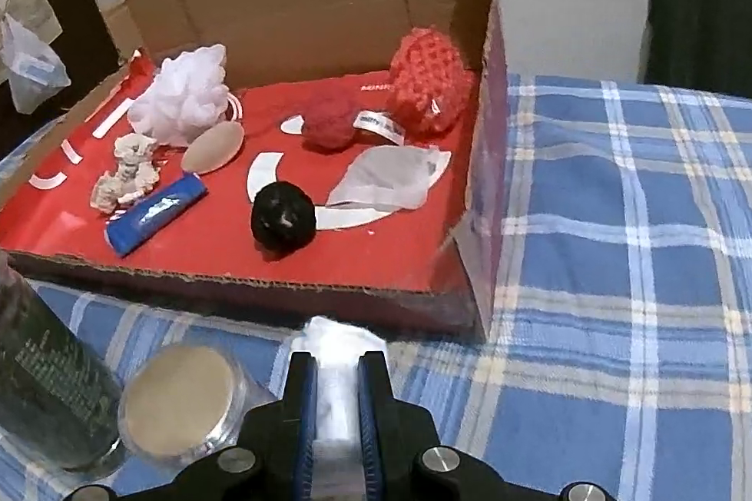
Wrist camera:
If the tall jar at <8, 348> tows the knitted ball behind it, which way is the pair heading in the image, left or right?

left

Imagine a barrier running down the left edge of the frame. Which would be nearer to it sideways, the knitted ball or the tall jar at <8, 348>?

the tall jar

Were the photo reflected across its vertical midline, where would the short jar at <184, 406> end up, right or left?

right

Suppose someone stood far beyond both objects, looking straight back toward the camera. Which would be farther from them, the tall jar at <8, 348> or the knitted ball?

the tall jar

